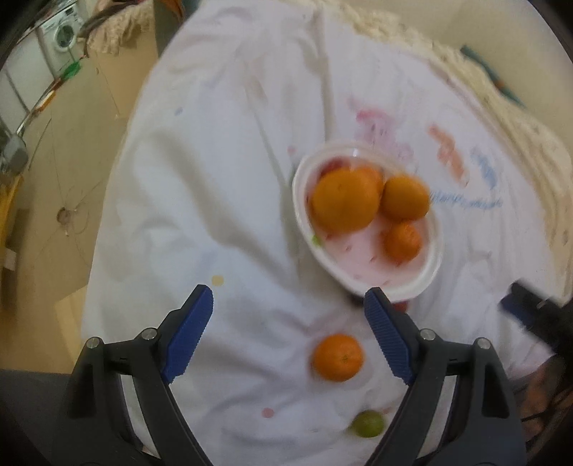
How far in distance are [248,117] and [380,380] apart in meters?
0.327

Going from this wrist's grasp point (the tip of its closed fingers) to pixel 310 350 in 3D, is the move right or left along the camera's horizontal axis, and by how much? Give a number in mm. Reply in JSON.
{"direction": "right", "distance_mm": 20}

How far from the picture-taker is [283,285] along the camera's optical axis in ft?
0.617

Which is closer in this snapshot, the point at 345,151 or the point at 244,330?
the point at 244,330

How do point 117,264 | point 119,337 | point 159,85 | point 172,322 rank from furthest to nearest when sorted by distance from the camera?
1. point 159,85
2. point 117,264
3. point 119,337
4. point 172,322

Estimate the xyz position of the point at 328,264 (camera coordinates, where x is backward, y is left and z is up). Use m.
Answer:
(-0.180, -0.034, -0.028)

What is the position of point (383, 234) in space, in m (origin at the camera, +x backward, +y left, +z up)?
(-0.242, -0.112, -0.005)

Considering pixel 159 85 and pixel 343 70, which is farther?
pixel 343 70

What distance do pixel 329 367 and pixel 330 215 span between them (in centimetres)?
13.3

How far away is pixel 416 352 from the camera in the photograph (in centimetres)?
6.1

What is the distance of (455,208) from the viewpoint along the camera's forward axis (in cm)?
27.3

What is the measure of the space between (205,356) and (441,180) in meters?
0.391

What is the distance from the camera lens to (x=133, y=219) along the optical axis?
16.7 cm

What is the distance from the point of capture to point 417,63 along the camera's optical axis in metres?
0.492

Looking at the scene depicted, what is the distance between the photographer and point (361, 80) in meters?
0.343

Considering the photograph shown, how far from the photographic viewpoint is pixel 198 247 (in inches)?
6.88

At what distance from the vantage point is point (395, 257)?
21.7 cm

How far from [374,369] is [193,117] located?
0.322 m

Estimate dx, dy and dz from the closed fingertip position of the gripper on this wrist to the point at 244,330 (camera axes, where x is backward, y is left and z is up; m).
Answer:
(-0.032, 0.035, -0.045)

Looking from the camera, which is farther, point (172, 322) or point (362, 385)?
point (362, 385)

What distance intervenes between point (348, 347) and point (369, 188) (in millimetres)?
144

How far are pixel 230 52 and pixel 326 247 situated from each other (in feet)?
1.111

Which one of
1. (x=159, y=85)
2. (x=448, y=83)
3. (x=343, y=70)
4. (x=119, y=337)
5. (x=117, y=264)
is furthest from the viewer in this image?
(x=448, y=83)

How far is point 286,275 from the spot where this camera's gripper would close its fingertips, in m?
0.061

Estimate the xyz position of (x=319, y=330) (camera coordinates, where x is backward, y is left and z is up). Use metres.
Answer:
(-0.183, -0.028, -0.090)

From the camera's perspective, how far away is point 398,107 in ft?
1.104

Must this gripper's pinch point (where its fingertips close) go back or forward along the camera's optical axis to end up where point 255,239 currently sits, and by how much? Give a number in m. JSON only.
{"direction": "forward", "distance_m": 0.060}
